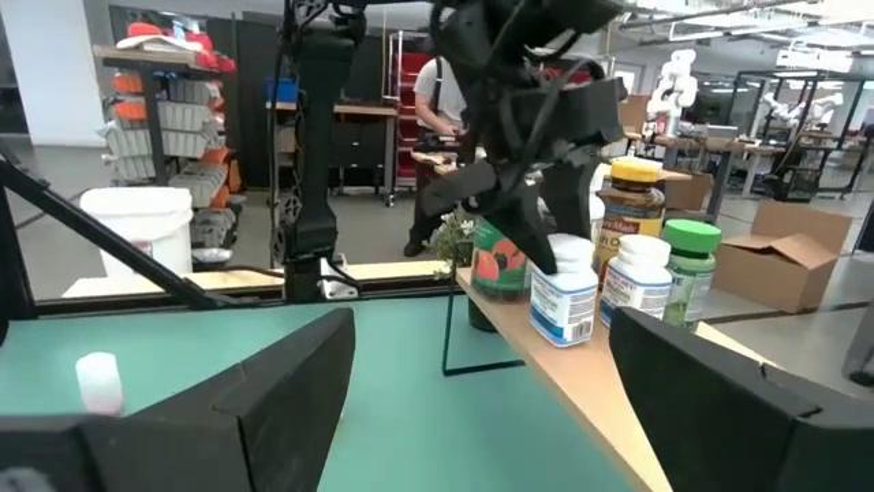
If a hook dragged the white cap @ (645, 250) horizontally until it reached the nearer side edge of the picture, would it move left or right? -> Right.
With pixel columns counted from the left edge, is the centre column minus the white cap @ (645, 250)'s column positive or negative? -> Negative.
